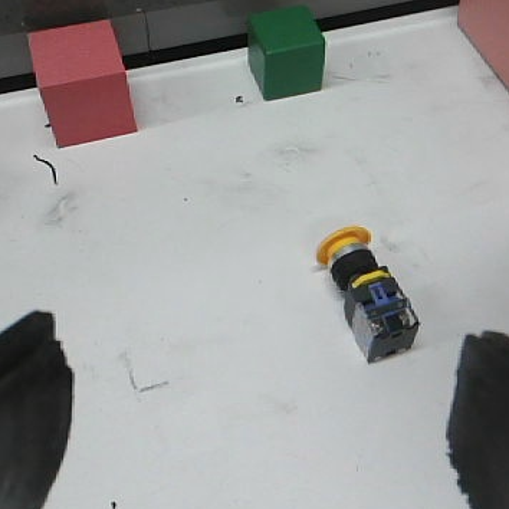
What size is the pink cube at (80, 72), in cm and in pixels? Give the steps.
Actual size ≈ 8.2 cm
Endpoints: (71, 26), (94, 140)
Size in pixels = sqrt((94 - 71)^2 + (140 - 26)^2) = 116 px
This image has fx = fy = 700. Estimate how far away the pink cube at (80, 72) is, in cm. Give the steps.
Depth = focal length * actual size / size in pixels = 700 * 8.2 / 116 = 49.5 cm
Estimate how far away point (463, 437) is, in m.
0.105
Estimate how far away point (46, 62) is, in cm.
48.2
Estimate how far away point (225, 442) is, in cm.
38.2
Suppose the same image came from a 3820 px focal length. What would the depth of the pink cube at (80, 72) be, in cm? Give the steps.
Depth = focal length * actual size / size in pixels = 3820 * 8.2 / 116 = 270.0 cm
